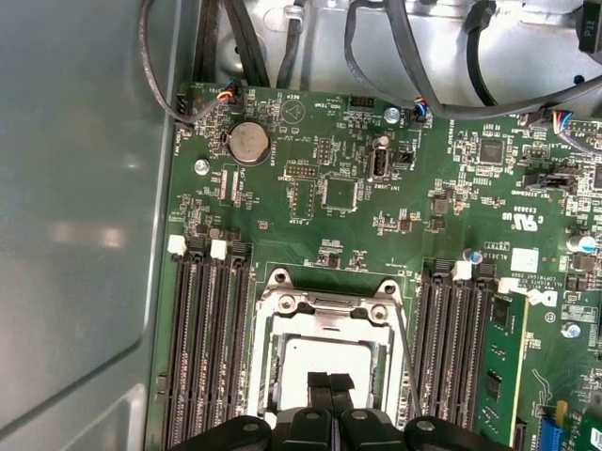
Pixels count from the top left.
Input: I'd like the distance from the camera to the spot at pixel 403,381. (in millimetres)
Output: Maybe 188 millimetres.
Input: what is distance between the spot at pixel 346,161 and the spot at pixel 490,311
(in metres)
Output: Approximately 0.102 metres.
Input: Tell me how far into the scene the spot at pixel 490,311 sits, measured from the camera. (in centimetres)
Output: Roughly 18.0 centimetres from the viewpoint.
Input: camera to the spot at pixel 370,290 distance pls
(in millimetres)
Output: I'd estimate 189 millimetres.
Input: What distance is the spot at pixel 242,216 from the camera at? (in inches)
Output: Roughly 7.5 inches from the viewpoint.
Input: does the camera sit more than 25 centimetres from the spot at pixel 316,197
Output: no
